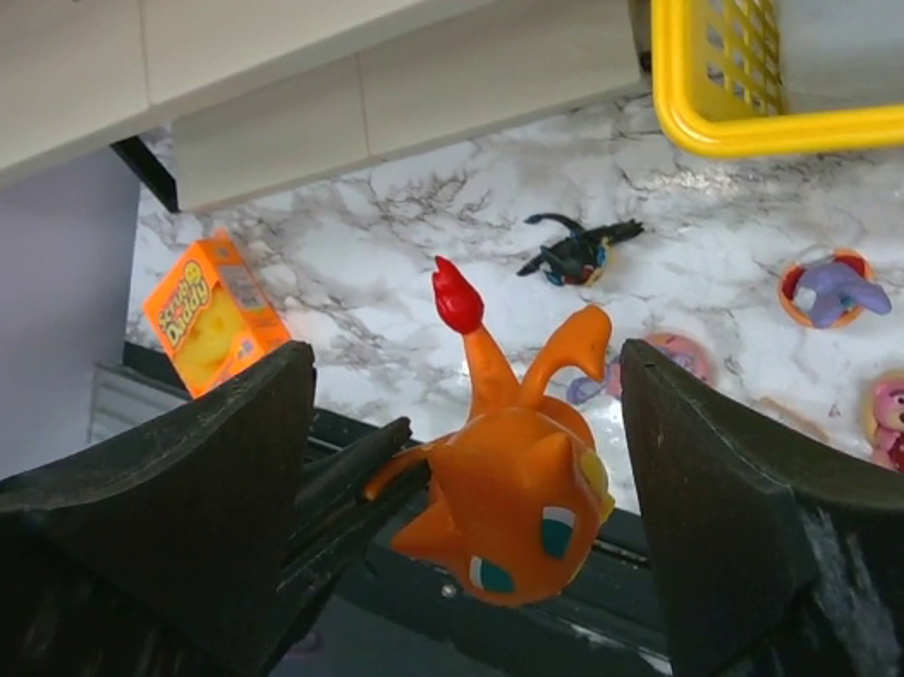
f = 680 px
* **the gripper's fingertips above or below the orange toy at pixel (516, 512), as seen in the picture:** above
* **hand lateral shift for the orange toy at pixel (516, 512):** right 1.0 cm
